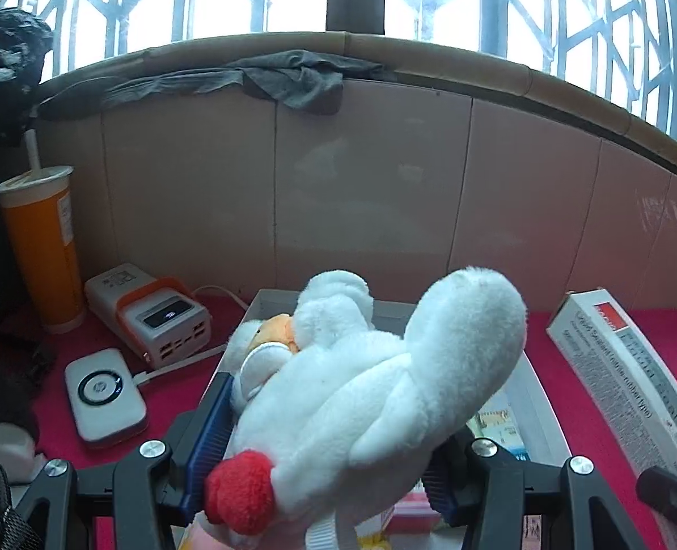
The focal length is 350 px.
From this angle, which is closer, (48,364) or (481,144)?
(48,364)

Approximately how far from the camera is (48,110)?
0.859ft

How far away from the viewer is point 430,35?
1.509ft

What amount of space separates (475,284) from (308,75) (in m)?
0.288

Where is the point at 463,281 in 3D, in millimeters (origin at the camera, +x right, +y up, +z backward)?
(28, -1, -75)

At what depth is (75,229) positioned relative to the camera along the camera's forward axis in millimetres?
341

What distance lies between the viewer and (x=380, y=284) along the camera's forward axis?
399 millimetres

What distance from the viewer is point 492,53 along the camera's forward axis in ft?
1.375

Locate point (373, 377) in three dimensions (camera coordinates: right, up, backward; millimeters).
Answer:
(8, -21, -71)

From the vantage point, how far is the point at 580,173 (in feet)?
1.140

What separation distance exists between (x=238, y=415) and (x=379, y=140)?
0.984ft

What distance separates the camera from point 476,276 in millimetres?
75

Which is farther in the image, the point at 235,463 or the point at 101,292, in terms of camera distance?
the point at 101,292

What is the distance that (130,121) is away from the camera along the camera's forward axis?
0.295 metres

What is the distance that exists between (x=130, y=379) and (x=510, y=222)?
420mm

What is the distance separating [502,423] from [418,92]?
0.305 meters

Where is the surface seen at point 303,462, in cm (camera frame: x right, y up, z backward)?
(-0.7, -3.7, -6.3)

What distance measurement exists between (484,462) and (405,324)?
277 millimetres

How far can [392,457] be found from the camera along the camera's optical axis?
0.062 meters

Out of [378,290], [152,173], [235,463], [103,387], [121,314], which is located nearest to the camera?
[235,463]

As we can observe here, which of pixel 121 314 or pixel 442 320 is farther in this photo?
pixel 121 314

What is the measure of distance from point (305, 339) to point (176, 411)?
19.9cm

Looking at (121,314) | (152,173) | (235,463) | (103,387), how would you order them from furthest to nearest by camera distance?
(152,173)
(121,314)
(103,387)
(235,463)
